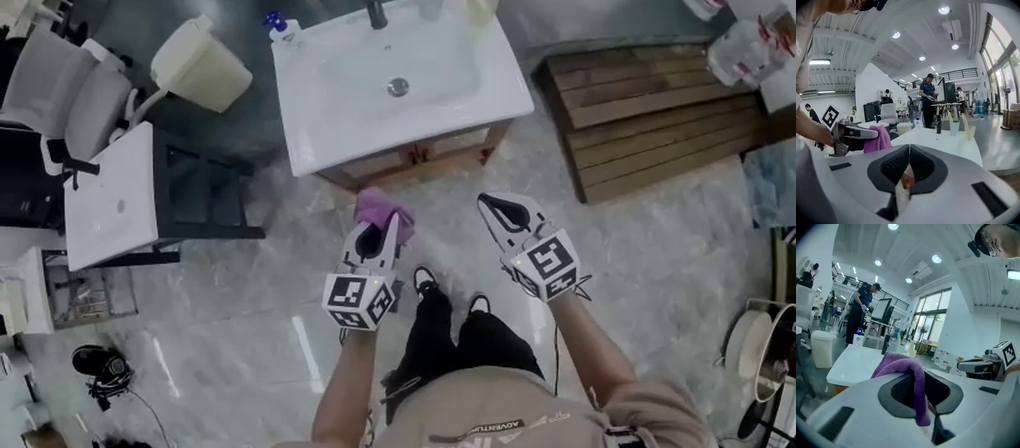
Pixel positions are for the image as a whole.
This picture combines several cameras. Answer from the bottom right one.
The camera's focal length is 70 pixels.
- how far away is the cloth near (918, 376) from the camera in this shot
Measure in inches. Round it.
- 3 in
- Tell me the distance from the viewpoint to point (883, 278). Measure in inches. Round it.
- 196 in
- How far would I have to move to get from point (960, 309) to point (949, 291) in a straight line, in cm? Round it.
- 213 cm
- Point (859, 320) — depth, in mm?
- 1453 mm
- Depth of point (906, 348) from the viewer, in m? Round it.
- 3.38 m
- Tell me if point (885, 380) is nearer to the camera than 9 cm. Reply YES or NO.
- YES
